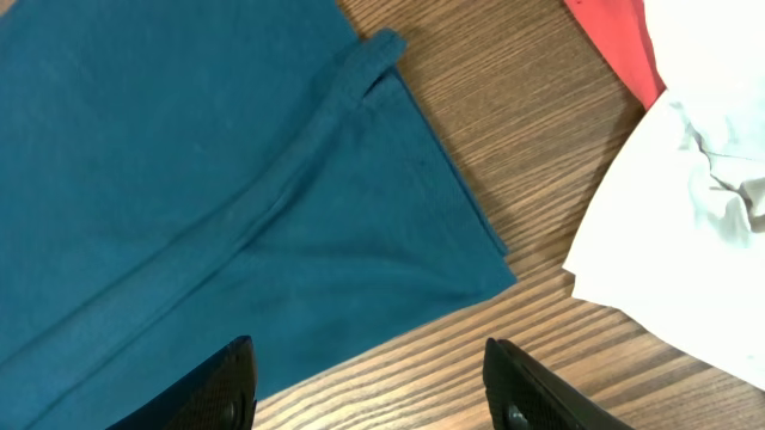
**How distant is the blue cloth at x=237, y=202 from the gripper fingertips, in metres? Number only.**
0.202

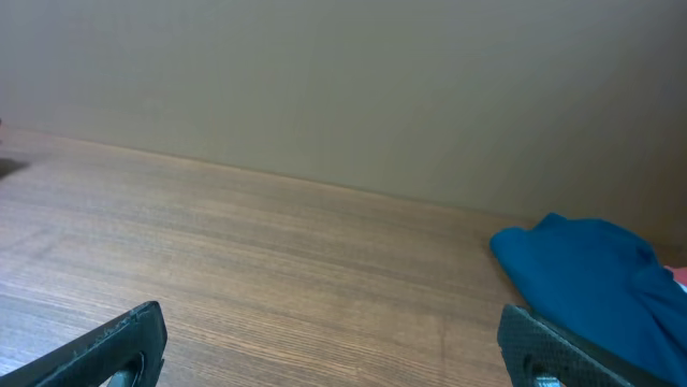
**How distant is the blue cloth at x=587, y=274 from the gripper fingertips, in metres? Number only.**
0.445

